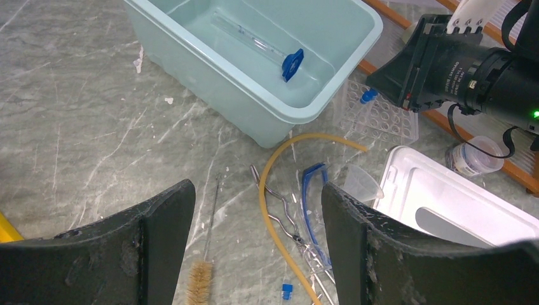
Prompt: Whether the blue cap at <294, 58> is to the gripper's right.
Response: yes

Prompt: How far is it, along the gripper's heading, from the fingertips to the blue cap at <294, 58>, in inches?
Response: 11.8 in

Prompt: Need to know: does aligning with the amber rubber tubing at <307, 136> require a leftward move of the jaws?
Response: no

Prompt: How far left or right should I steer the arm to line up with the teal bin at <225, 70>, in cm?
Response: left 3.8 cm

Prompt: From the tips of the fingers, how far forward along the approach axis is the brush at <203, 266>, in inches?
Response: 0.7 in

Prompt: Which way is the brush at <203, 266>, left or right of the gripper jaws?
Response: left

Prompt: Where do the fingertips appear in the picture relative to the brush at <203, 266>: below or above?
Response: above

